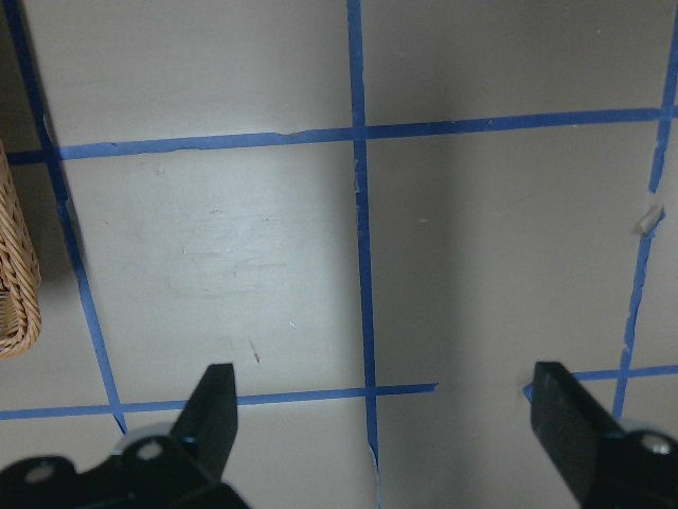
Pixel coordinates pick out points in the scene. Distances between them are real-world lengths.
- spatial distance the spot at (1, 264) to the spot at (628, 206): 0.504 metres.
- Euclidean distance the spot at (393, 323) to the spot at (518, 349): 0.119 metres.
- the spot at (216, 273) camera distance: 0.418 metres.
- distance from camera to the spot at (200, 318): 0.432 metres.
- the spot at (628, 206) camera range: 0.410 metres.
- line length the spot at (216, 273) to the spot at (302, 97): 0.161 metres.
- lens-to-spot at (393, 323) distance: 0.441 metres.
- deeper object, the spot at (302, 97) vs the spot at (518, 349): The spot at (518, 349).
